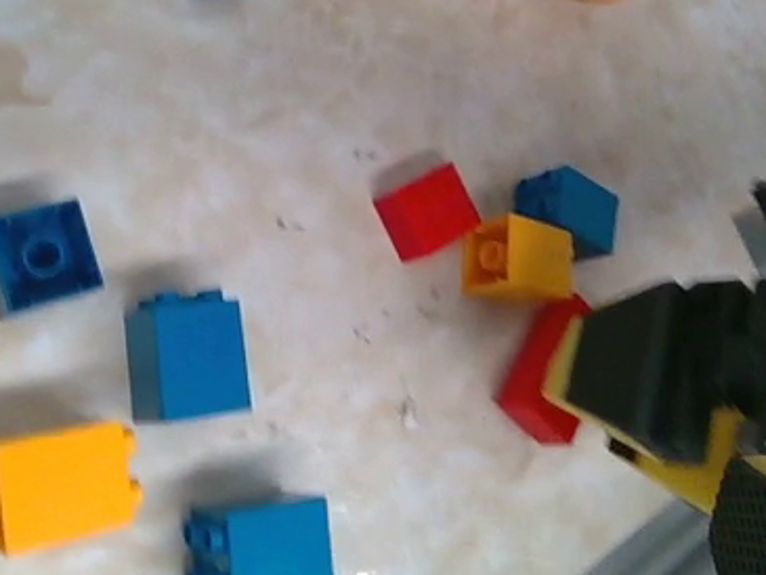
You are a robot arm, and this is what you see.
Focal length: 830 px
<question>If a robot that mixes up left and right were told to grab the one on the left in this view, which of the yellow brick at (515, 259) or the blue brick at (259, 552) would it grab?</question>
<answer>The yellow brick.</answer>
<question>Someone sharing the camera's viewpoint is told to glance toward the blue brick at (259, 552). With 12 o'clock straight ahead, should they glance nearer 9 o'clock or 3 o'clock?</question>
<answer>9 o'clock.</answer>
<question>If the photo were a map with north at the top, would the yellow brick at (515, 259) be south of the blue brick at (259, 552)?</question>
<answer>No.</answer>
